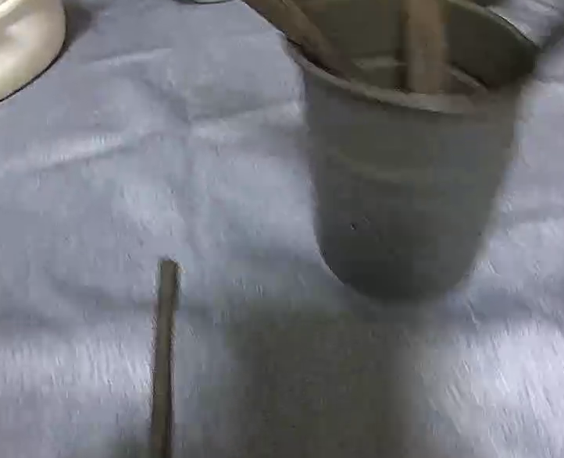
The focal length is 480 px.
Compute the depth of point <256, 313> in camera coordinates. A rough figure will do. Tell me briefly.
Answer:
Around 195 millimeters.
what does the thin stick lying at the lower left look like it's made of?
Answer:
wood, by the look of it
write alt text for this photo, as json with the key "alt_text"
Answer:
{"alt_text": "a grey cup with stick-like items in it on a wrinkled greyish cloth, with a thin brown stick lying nearby and part of a cream-coloured object in the corner"}
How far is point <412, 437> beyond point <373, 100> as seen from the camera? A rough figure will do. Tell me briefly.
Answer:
34 millimeters behind.
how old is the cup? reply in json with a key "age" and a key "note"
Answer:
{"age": null, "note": "can't tell how old it is from a photo"}
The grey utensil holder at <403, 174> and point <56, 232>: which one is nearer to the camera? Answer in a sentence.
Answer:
It's the grey utensil holder at <403, 174>.
